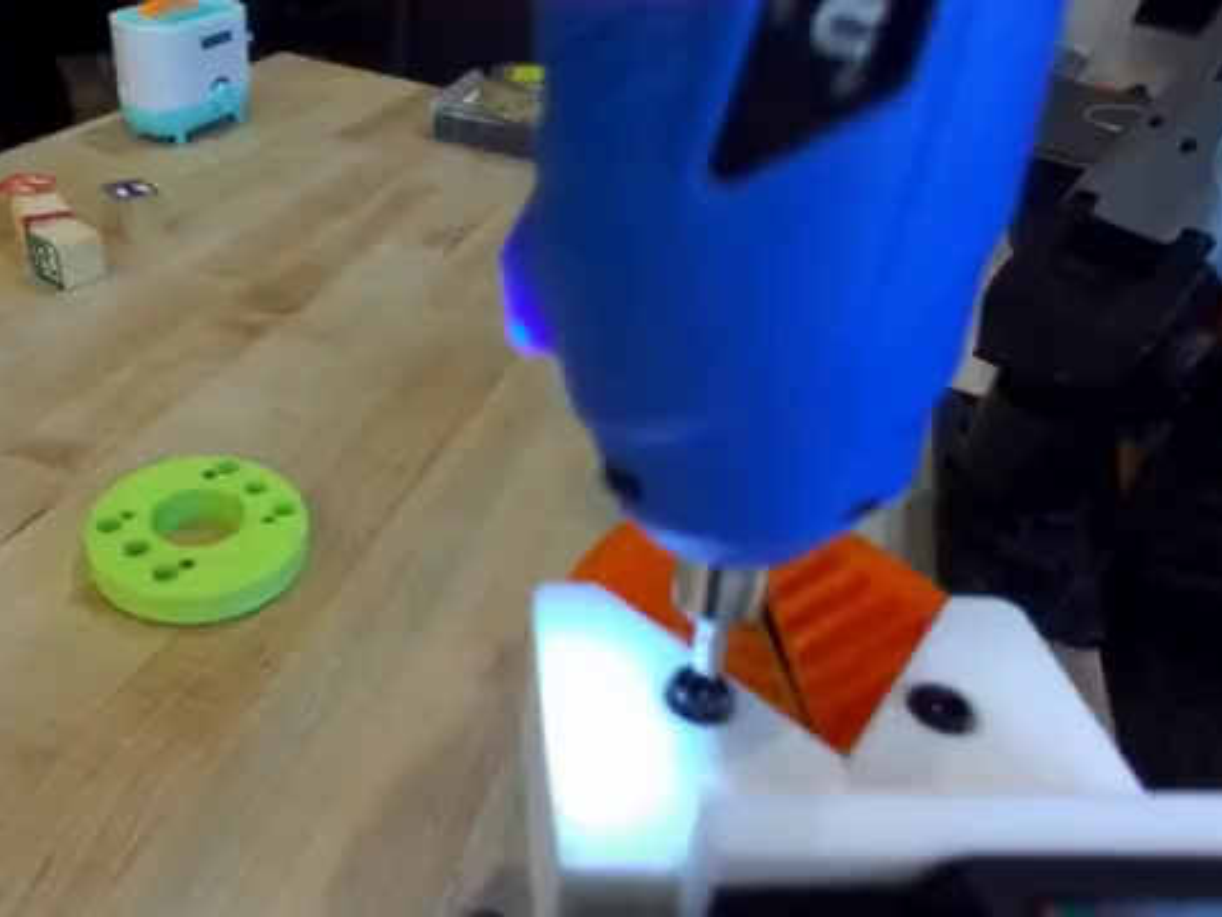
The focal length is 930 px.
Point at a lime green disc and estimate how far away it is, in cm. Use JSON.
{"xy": [202, 523], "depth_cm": 40.1}
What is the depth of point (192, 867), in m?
0.287
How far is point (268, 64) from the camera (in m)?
0.986
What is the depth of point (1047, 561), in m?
0.434
